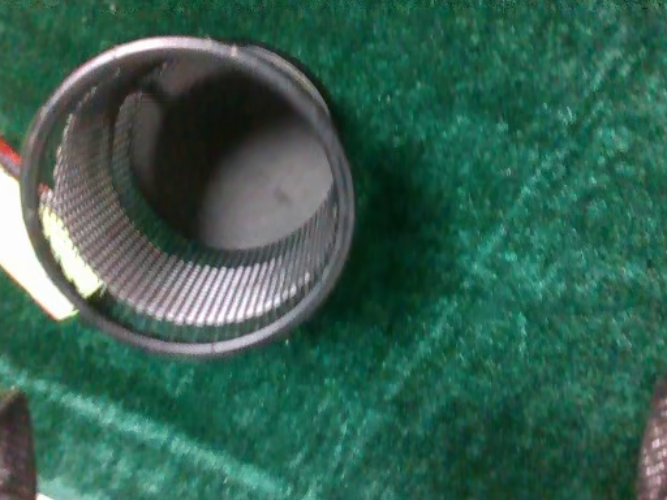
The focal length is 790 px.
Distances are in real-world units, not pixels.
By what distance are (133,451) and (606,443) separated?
20.1 centimetres

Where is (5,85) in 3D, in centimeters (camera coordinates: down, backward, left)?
(-6.1, -29.3, 12.2)

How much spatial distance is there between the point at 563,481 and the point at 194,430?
0.16m

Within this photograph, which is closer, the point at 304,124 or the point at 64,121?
the point at 64,121

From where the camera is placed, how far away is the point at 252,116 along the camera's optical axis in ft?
0.95

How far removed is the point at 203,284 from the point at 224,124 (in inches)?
2.48

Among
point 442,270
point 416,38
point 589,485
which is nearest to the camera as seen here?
point 416,38

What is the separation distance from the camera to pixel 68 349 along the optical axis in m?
0.33

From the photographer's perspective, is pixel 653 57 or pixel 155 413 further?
pixel 155 413

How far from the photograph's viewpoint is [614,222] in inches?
12.26

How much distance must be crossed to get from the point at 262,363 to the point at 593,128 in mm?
160

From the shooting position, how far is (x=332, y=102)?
29.5 centimetres

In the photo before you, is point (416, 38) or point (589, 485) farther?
point (589, 485)

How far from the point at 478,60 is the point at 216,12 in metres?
0.10

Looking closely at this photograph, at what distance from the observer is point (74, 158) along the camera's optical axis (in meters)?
0.23

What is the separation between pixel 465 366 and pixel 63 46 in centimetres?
20.0

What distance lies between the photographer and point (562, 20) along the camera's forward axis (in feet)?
0.94

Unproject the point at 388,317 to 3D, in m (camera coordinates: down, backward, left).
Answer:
(0.027, -0.323, -0.022)

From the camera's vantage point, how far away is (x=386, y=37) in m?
0.29

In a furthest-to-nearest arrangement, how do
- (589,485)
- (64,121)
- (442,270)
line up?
(589,485), (442,270), (64,121)

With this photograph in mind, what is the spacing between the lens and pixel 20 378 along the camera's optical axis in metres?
0.33

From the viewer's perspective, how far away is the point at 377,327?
324 millimetres

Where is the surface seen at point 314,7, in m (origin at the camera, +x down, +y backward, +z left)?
(-0.087, -0.284, 0.007)
